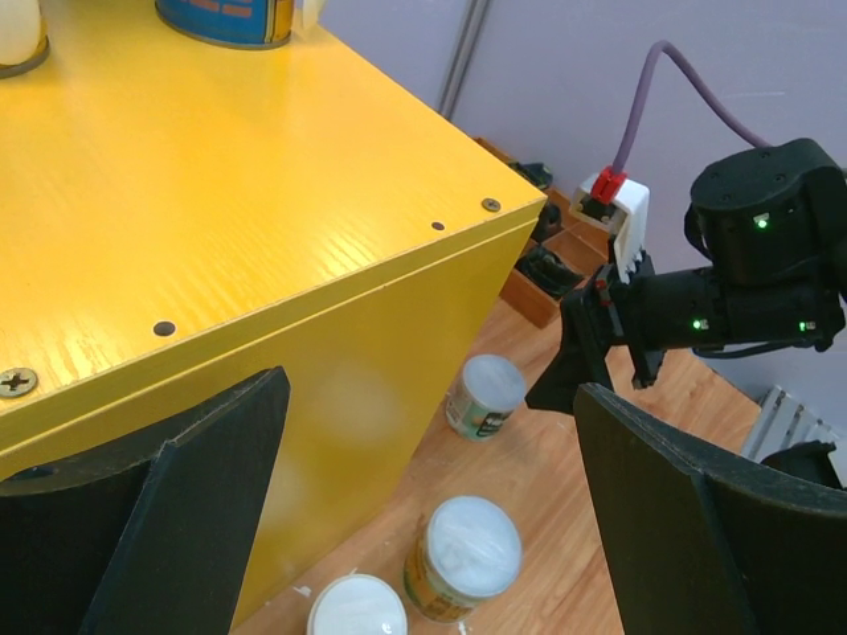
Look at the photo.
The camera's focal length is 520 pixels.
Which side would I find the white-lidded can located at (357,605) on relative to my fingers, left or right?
left
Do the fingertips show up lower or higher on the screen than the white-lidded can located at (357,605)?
higher
